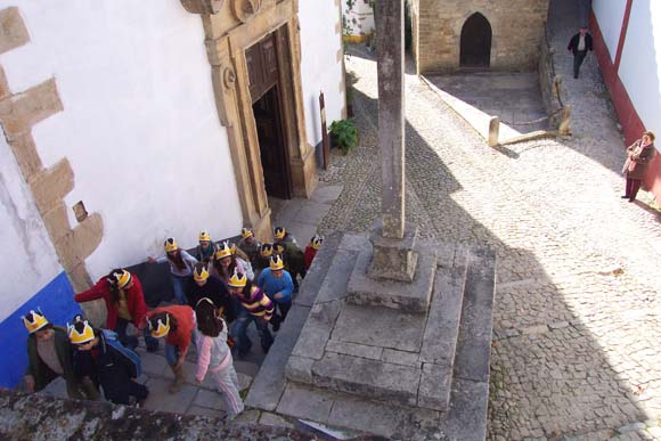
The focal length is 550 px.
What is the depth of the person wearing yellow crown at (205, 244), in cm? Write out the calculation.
Endpoints: (207, 232), (201, 261)
True span ≈ 35.8 cm
Span in pixels = √((207 - 201)² + (261 - 232)²) = 30 px
Depth = focal length × true span / span in pixels = 550 × 35.8 / 30 = 656.3 cm
